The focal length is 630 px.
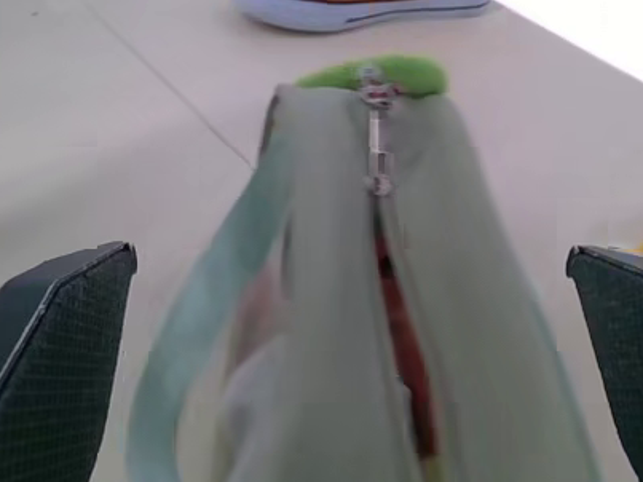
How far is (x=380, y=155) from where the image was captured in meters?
0.214

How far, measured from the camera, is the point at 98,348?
0.278 feet

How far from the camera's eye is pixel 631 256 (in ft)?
0.312

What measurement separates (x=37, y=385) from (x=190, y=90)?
45.1 centimetres

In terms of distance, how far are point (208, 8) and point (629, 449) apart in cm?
57.0

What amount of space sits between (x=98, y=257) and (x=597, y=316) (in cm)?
7.5

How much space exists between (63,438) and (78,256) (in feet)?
0.085

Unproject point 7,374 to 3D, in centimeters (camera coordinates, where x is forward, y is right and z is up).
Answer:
(6.3, -3.2, -1.4)

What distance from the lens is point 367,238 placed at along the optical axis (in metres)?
0.188

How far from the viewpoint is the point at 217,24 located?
1.841 ft

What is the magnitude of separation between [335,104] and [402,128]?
2.6cm

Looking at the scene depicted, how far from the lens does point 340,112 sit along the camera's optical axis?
227 mm

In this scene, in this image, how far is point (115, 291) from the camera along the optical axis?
0.302 feet

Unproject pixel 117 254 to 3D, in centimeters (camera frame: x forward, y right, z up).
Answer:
(9.4, -3.1, -0.2)

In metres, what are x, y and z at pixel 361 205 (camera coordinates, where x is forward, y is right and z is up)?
(0.197, 0.012, 0.011)

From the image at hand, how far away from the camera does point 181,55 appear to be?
525mm

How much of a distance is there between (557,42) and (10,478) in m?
0.635

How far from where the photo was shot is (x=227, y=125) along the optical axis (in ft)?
1.521
